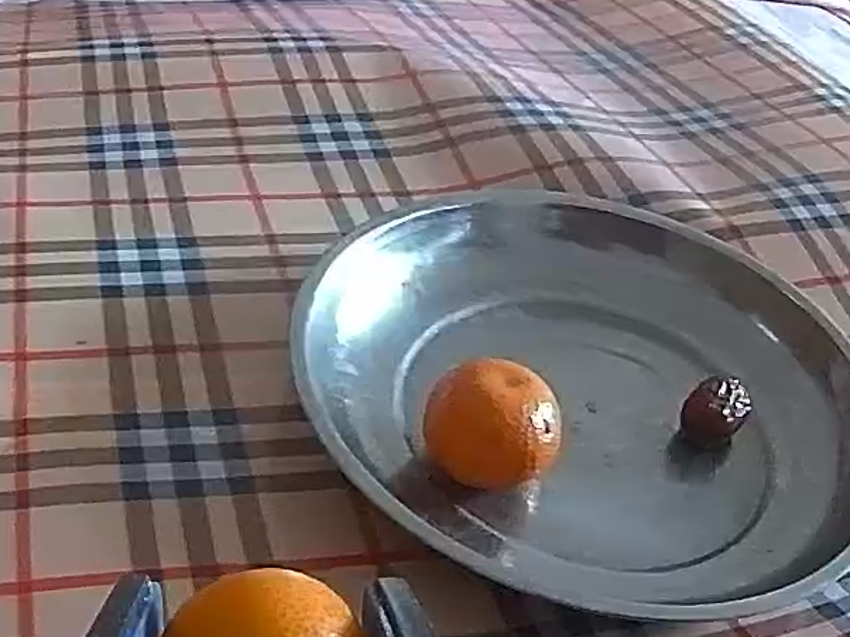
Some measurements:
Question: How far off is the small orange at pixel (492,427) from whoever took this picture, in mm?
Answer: 306 millimeters.

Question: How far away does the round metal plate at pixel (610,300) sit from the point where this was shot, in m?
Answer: 0.401 meters.

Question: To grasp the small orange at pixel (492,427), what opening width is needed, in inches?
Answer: 1.7 inches.

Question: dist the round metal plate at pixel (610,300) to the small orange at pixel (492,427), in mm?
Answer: 125 millimeters.

